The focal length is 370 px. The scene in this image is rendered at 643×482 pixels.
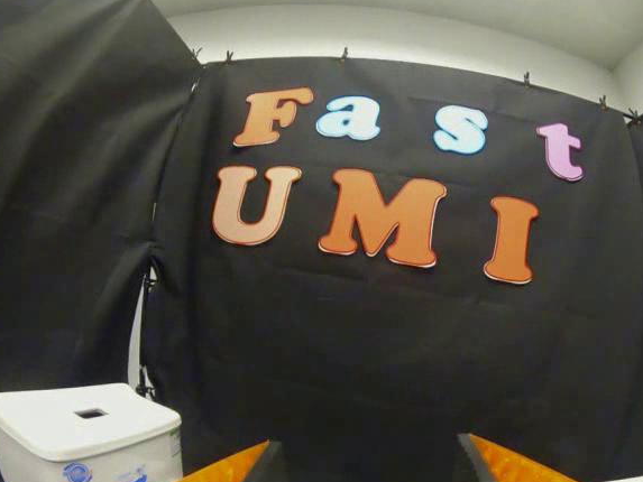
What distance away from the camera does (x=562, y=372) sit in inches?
34.11

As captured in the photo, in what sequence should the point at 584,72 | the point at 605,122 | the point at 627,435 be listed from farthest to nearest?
the point at 584,72 > the point at 605,122 > the point at 627,435

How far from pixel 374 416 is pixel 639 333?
93.9 centimetres

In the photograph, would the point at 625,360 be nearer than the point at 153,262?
Yes

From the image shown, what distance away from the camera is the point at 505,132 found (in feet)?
3.736

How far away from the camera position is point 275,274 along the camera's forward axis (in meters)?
1.151

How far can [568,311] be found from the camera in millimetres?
922

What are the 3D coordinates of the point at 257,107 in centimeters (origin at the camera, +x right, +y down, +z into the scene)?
(-26.7, -62.0, 137.4)

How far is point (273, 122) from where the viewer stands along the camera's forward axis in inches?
52.76

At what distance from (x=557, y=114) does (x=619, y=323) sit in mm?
919

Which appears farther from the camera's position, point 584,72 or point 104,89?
point 584,72

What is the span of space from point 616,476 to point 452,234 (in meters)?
1.141

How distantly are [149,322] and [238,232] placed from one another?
1.671 ft

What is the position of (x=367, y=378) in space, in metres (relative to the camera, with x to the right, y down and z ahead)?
(0.129, 0.462, 1.005)

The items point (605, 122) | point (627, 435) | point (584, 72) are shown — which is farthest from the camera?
point (584, 72)

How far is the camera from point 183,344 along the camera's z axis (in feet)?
3.970

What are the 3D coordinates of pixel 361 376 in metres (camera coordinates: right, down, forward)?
(0.113, 0.455, 1.011)

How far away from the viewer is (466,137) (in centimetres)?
115.7

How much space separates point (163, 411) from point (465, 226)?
97.6cm

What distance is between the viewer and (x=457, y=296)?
1.014 meters

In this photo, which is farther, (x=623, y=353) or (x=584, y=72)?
(x=584, y=72)

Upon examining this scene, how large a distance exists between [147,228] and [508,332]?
1.310 m

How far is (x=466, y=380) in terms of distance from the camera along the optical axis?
3.061 ft
